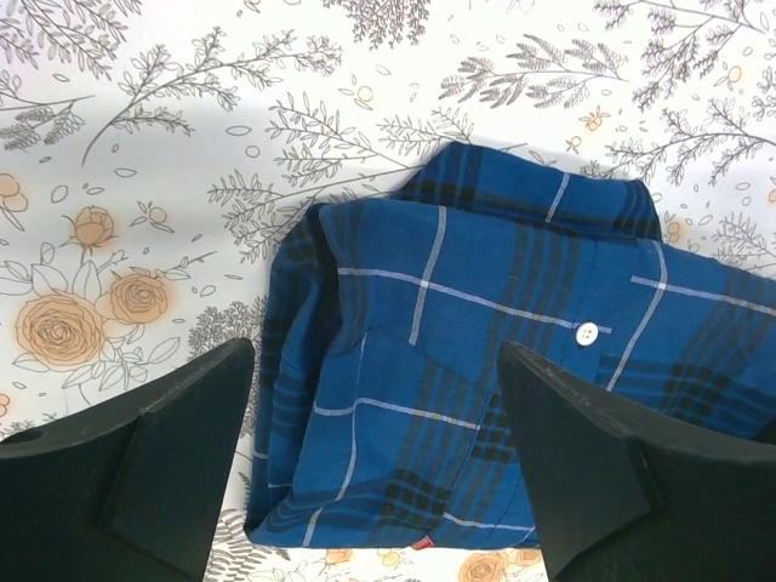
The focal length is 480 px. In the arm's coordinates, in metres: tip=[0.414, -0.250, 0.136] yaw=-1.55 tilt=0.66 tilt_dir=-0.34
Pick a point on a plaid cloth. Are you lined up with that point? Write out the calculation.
Plaid cloth: pixel (400, 294)
Where the gripper would land, going straight down: (339, 301)
Offset right in the image ~ 0.032 m
Offset up in the image ~ -0.002 m
Image right, in the arm's axes = (cos(yaw), sin(yaw)) = (cos(-1.55), sin(-1.55)) = (0.021, -1.000)
Image up, in the arm's axes = (-sin(yaw), cos(yaw)) = (1.000, 0.021)
Move = offset right * image right + offset up * image up = 0.032 * (0.021, -1.000) + (-0.002) * (1.000, 0.021) = (-0.001, -0.032) m
Target = tip + move = (0.414, -0.250) + (-0.001, -0.032) = (0.413, -0.282) m
Distance to move = sqrt((-0.001)**2 + (-0.032)**2) = 0.032 m
Lined up (within 0.02 m)? 0.032 >= 0.02, so no
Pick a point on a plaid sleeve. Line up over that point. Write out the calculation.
Plaid sleeve: pixel (303, 320)
Where the gripper would land, going straight down: (339, 301)
Offset right in the image ~ -0.014 m
Offset up in the image ~ -0.011 m
Image right, in the arm's axes = (cos(yaw), sin(yaw)) = (cos(-1.55), sin(-1.55)) = (0.021, -1.000)
Image up, in the arm's axes = (-sin(yaw), cos(yaw)) = (1.000, 0.021)
Move = offset right * image right + offset up * image up = -0.014 * (0.021, -1.000) + (-0.011) * (1.000, 0.021) = (-0.011, 0.014) m
Target = tip + move = (0.414, -0.250) + (-0.011, 0.014) = (0.403, -0.236) m
Distance to move = sqrt((-0.011)**2 + 0.014**2) = 0.018 m
Lined up already (within 0.02 m)? 0.018 < 0.02, so yes
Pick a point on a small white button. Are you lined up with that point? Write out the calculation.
Small white button: pixel (588, 330)
Where the gripper would land, going straight down: (339, 301)
Offset right in the image ~ 0.129 m
Offset up in the image ~ -0.024 m
Image right, in the arm's axes = (cos(yaw), sin(yaw)) = (cos(-1.55), sin(-1.55)) = (0.021, -1.000)
Image up, in the arm's axes = (-sin(yaw), cos(yaw)) = (1.000, 0.021)
Move = offset right * image right + offset up * image up = 0.129 * (0.021, -1.000) + (-0.024) * (1.000, 0.021) = (-0.021, -0.130) m
Target = tip + move = (0.414, -0.250) + (-0.021, -0.130) = (0.393, -0.380) m
Distance to move = sqrt((-0.021)**2 + (-0.130)**2) = 0.132 m
Lined up (within 0.02 m)? 0.132 >= 0.02, so no
